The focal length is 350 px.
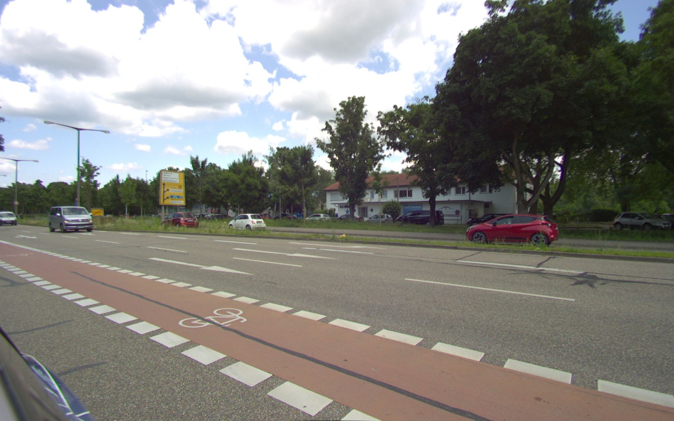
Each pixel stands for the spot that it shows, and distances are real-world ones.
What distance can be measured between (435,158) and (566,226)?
15.6 metres

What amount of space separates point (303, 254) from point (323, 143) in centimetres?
2912

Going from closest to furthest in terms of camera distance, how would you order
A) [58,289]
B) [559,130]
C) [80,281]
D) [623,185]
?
[58,289], [80,281], [559,130], [623,185]

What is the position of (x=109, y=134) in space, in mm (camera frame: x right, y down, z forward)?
(-24454, -7965, 38499)

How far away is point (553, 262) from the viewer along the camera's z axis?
9423mm

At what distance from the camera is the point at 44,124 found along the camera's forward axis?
3390 cm

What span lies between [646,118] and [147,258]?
24912 millimetres

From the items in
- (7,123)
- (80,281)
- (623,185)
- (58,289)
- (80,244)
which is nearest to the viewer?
(58,289)

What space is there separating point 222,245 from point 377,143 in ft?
87.3

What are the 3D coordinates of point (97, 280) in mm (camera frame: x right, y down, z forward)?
(-5143, 1529, 7693)

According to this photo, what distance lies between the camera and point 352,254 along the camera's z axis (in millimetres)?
11571

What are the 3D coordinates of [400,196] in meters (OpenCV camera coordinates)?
(12.50, -2.21, 64.18)

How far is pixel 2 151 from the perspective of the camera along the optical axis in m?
31.1

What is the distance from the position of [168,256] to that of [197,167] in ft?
127

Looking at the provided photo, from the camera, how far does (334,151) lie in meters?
40.7

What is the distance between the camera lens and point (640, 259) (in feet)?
31.7

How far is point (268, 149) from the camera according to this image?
65557 millimetres

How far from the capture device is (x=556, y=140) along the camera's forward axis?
20.2 m

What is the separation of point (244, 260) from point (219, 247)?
14.8 ft

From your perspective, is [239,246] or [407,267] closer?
[407,267]

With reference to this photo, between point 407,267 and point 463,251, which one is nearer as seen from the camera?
point 407,267

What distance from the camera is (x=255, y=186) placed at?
41.7 metres

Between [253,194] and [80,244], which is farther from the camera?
[253,194]
